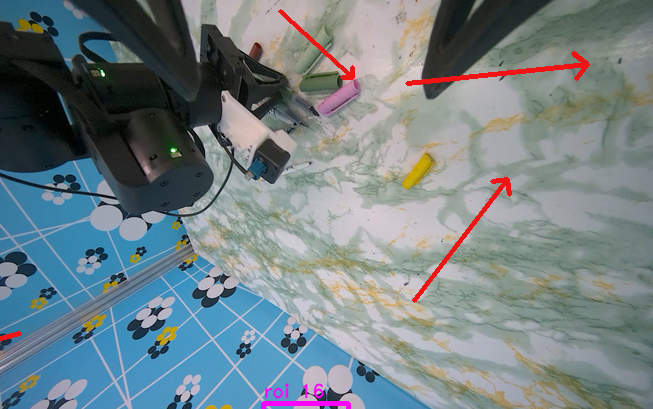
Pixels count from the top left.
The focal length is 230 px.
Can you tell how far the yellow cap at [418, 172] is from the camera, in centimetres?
25
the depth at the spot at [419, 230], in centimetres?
28
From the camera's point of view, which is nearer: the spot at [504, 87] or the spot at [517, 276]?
spot at [504, 87]
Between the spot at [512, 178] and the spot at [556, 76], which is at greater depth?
spot at [512, 178]
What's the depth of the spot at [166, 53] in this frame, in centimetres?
7
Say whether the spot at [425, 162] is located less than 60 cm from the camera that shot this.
Yep.
